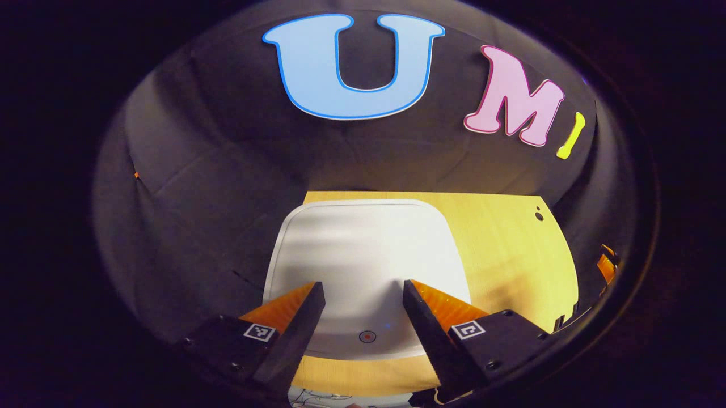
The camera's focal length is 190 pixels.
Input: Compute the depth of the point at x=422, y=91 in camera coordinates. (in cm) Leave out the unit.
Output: 28.6
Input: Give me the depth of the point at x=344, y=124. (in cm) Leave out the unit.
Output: 36.9
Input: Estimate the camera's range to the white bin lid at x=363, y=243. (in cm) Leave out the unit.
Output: 21.2
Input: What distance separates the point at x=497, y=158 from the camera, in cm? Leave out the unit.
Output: 42.6
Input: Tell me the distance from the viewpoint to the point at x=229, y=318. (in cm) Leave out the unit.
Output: 6.3
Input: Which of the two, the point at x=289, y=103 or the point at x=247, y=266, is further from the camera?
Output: point at x=247, y=266
